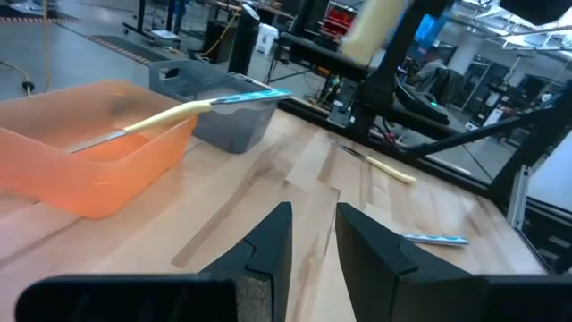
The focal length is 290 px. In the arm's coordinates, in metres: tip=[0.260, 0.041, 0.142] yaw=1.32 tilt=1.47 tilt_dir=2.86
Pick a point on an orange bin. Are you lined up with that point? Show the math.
Orange bin: pixel (88, 182)
Spot straight below the gripper: below the picture
Gap right in the picture ≈ -0.150 m
Gap up in the picture ≈ 0.117 m
Picture right, in the arm's axes = (cos(yaw), sin(yaw)) = (cos(1.32), sin(1.32)) = (0.248, 0.969)
Picture up, in the arm's axes = (-sin(yaw), cos(yaw)) = (-0.969, 0.248)
Move = gap right × picture right + gap up × picture up = -0.150 × (0.248, 0.969) + 0.117 × (-0.969, 0.248) = (-0.151, -0.116) m
New position = tip + move = (0.260, 0.041) + (-0.151, -0.116) = (0.109, -0.075) m
Distance to move = √((-0.151)² + (-0.116)²) = 0.190 m
Lined up (within 0.02 m)? 0.190 ≥ 0.02, so no
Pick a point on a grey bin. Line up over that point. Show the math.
Grey bin: pixel (233, 131)
Spot straight below the gripper: below the picture
Gap right in the picture ≈ -0.063 m
Gap up in the picture ≈ 0.335 m
Picture right, in the arm's axes = (cos(yaw), sin(yaw)) = (cos(1.32), sin(1.32)) = (0.248, 0.969)
Picture up, in the arm's axes = (-sin(yaw), cos(yaw)) = (-0.969, 0.248)
Move = gap right × picture right + gap up × picture up = -0.063 × (0.248, 0.969) + 0.335 × (-0.969, 0.248) = (-0.340, 0.022) m
New position = tip + move = (0.260, 0.041) + (-0.340, 0.022) = (-0.080, 0.063) m
Distance to move = √((-0.340)² + 0.022²) = 0.341 m
Lined up before moving (within 0.02 m)? 0.341 ≥ 0.02, so no
